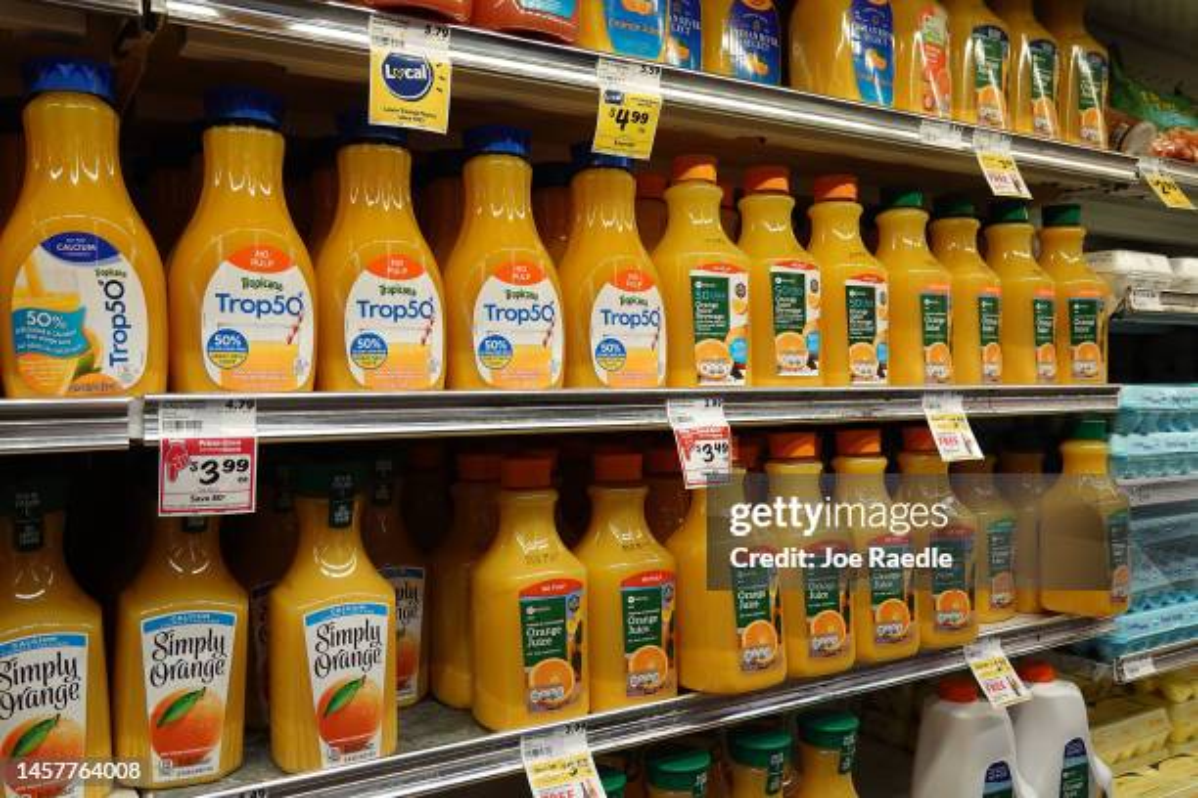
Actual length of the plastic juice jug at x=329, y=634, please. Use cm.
about 26.0 cm
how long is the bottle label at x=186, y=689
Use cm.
about 13.8 cm
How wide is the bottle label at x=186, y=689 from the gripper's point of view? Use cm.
about 6.8 cm
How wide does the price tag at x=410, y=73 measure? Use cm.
about 6.8 cm
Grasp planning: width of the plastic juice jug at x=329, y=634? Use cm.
about 10.5 cm
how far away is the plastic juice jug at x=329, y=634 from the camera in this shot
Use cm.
about 112.0 cm
